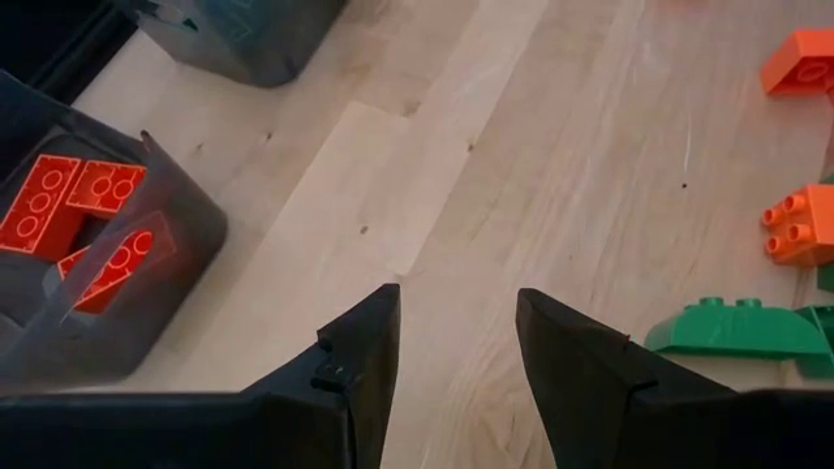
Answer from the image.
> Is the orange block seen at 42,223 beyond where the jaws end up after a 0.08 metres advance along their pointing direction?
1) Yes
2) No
1
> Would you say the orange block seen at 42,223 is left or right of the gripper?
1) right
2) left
2
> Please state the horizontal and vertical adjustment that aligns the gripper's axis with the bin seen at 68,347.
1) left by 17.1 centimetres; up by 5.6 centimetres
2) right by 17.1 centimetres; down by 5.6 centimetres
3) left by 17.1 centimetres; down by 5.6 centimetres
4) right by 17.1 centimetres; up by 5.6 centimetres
3
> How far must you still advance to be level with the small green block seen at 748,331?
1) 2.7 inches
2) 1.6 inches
1
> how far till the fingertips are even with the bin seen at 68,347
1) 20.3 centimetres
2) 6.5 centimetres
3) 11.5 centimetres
2
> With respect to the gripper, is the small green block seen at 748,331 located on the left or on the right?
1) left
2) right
2
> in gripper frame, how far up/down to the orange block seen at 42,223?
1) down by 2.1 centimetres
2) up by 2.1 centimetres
1
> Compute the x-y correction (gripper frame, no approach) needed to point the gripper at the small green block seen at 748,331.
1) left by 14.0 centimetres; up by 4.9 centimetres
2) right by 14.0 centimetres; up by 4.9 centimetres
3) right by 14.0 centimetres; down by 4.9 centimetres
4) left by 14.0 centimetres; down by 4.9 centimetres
3
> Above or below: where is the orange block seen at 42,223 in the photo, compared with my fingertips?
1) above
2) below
1
